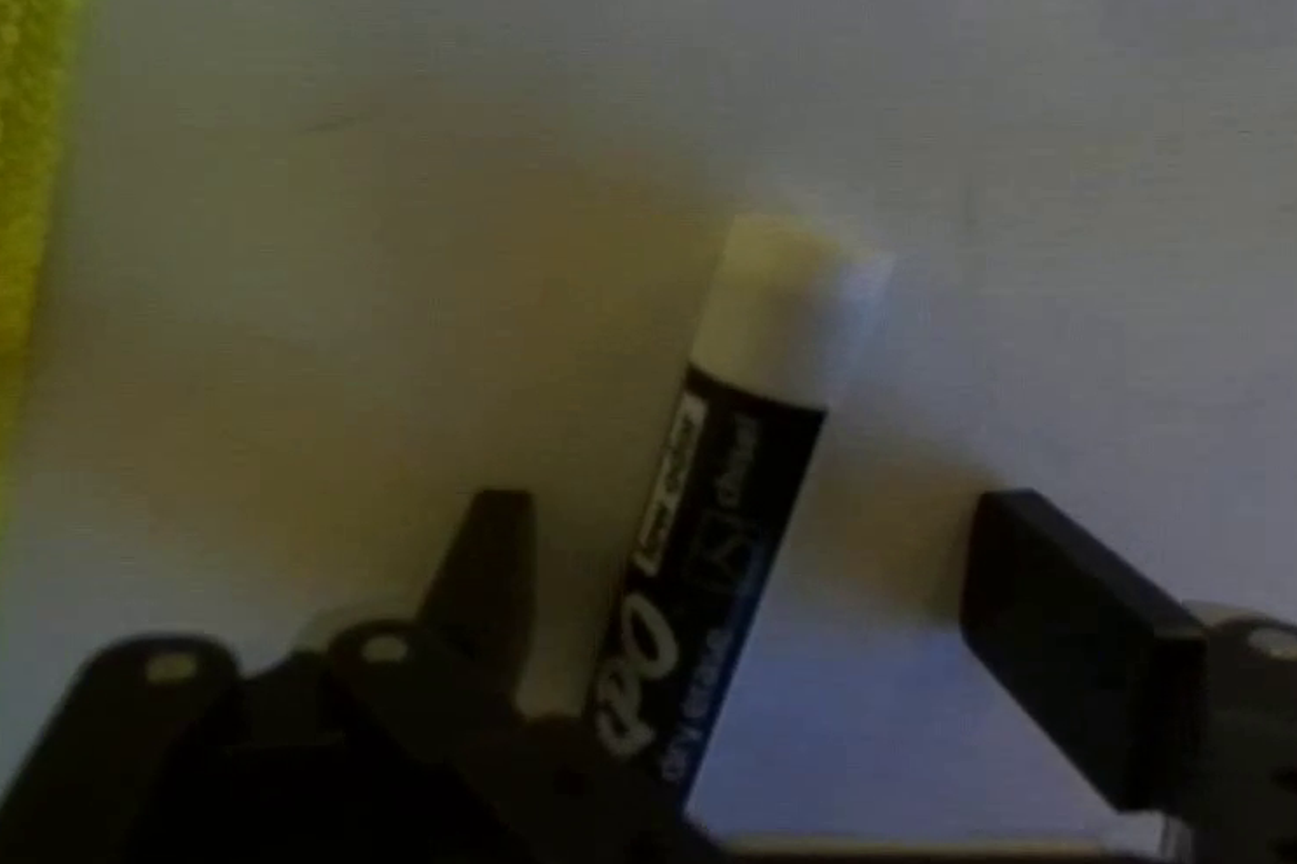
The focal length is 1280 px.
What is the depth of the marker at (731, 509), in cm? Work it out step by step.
Physical size ≈ 1.6 cm
Edges: (653, 482), (787, 528)
Size in the image = sqrt((787 - 653)^2 + (528 - 482)^2) = 142 px
Distance = focal length * physical size / size in the image = 1280 * 1.6 / 142 = 14.4 cm
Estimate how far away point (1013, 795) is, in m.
0.176
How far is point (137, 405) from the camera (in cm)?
15.7
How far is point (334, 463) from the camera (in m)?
0.160
